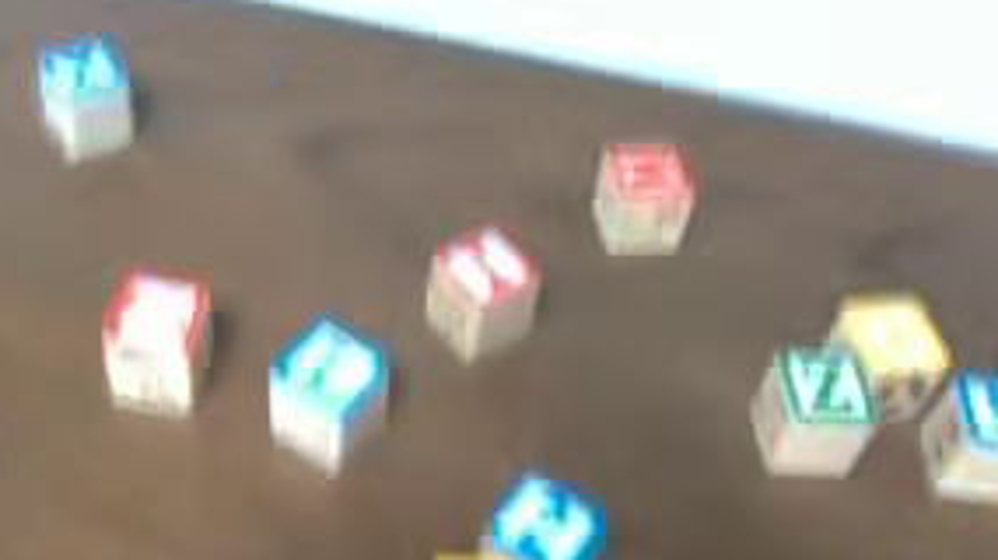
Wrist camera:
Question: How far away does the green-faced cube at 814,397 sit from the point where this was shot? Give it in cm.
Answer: 38.5 centimeters or so.

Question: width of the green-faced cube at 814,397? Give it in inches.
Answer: Looks like 1.6 inches.

